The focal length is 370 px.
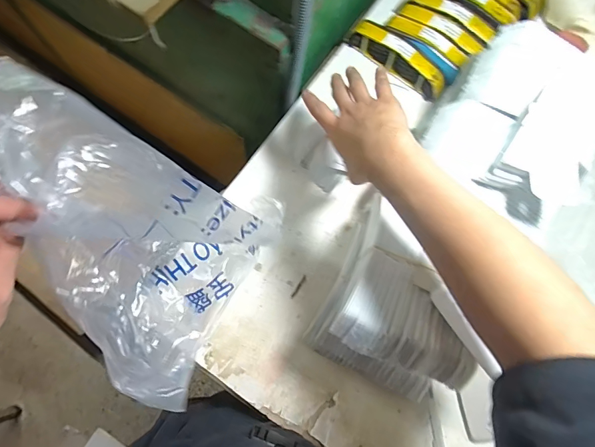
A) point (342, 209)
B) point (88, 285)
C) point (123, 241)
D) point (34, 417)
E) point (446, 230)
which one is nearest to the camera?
point (446, 230)

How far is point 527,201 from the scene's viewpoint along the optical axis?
16.30 inches

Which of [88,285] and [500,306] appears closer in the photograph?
[500,306]

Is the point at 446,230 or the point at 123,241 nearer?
the point at 446,230

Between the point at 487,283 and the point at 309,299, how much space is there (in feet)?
1.015

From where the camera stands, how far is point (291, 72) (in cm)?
53.9

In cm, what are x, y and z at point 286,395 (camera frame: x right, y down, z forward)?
(-1.4, 22.7, 48.6)

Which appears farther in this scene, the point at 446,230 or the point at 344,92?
the point at 344,92

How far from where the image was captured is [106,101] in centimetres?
153.9

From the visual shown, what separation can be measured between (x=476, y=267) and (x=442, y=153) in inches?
8.21

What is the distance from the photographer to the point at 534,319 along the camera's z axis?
22.6cm

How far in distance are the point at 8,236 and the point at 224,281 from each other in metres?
0.224

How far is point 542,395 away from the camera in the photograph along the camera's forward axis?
211mm

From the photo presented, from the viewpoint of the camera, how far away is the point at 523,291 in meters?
0.236

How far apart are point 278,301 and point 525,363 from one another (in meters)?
0.342

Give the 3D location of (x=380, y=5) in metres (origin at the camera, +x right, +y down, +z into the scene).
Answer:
(0.151, -0.398, 0.676)

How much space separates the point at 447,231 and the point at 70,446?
154.5 cm

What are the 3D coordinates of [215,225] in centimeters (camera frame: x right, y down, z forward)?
(-7.6, 0.2, 34.3)

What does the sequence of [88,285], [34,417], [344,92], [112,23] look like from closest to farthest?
[88,285]
[344,92]
[112,23]
[34,417]

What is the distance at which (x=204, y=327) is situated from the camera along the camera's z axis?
44.3 cm

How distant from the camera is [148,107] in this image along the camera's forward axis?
1483 millimetres

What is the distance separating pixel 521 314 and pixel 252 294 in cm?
36.0

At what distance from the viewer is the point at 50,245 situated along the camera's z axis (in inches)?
12.31
